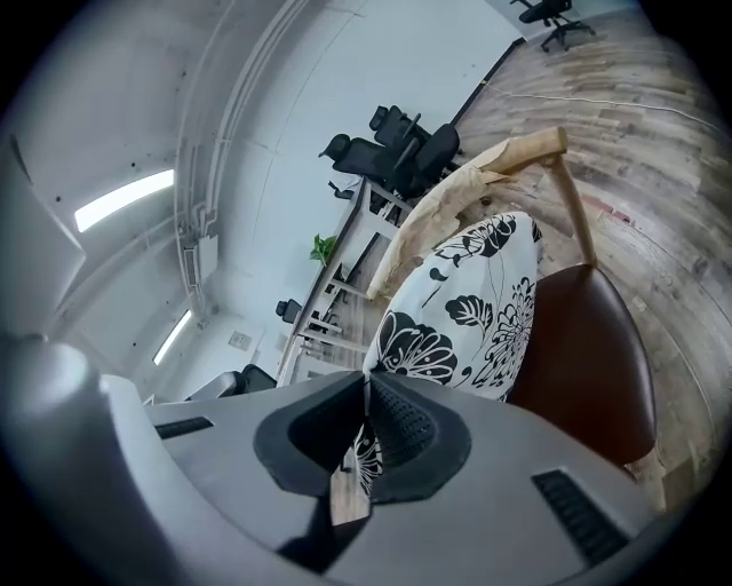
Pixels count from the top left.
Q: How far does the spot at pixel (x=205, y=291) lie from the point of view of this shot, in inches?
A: 135.5 inches
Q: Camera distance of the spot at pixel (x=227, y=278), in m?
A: 3.609 meters
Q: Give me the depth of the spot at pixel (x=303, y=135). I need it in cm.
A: 195.0 centimeters
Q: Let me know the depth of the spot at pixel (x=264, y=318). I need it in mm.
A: 4473 millimeters
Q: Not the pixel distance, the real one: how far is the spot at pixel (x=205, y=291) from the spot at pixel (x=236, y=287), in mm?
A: 846 millimeters
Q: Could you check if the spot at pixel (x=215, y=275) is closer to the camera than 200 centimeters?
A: nope
